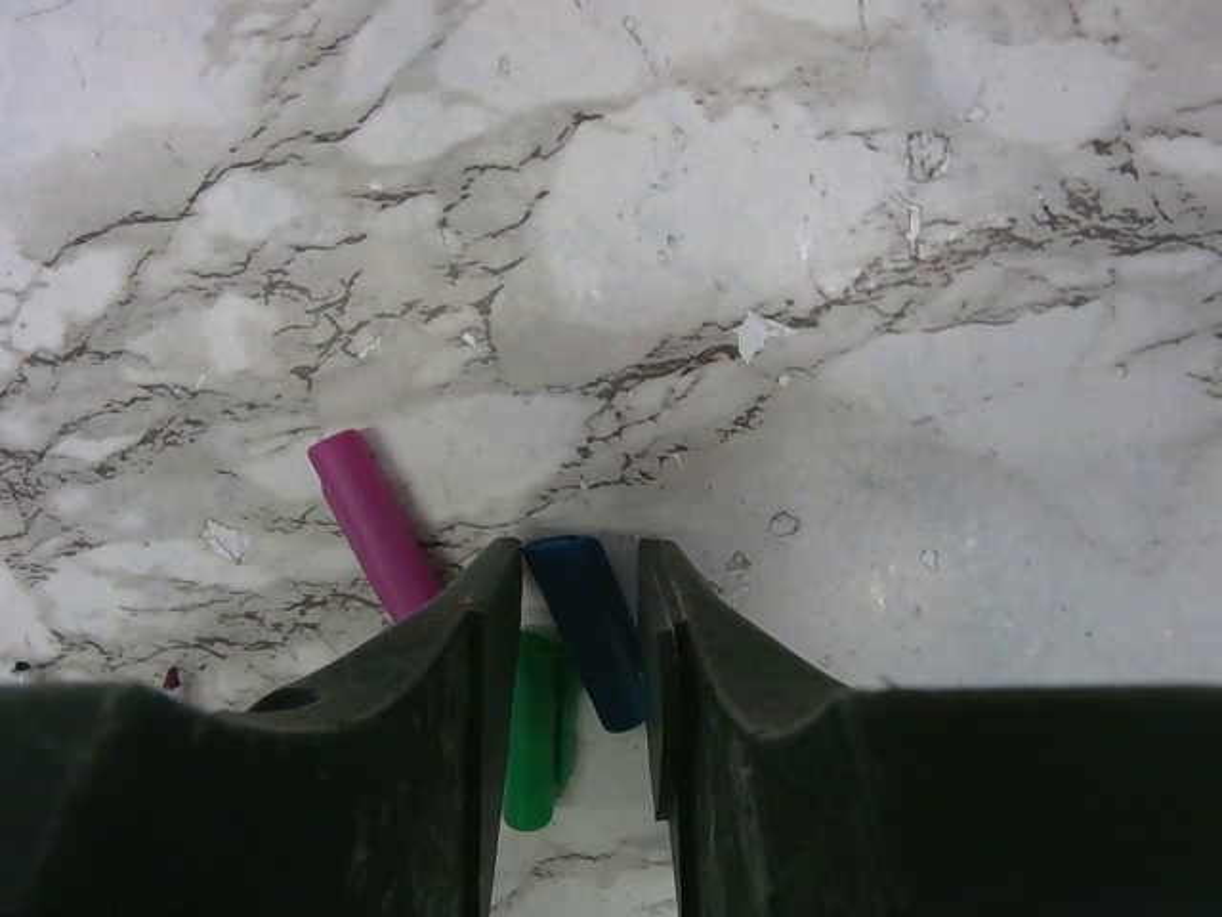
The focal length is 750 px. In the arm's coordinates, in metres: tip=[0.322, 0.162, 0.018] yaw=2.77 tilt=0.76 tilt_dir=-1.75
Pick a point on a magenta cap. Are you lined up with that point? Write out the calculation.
Magenta cap: at (358, 491)
Going straight down, the gripper lands at: (580, 554)
Offset right in the picture ≈ -0.043 m
Offset up in the picture ≈ 0.012 m
Picture right, in the arm's axes = (cos(yaw), sin(yaw)) = (cos(2.77), sin(2.77)) = (-0.932, 0.363)
Picture up, in the arm's axes = (-sin(yaw), cos(yaw)) = (-0.363, -0.932)
Move = offset right × picture right + offset up × picture up = -0.043 × (-0.932, 0.363) + 0.012 × (-0.363, -0.932) = (0.036, -0.027) m
New position = tip + move = (0.322, 0.162) + (0.036, -0.027) = (0.358, 0.135) m
Distance to move = √(0.036² + (-0.027)²) = 0.045 m
Lined up (within 0.02 m)? 0.045 ≥ 0.02, so no
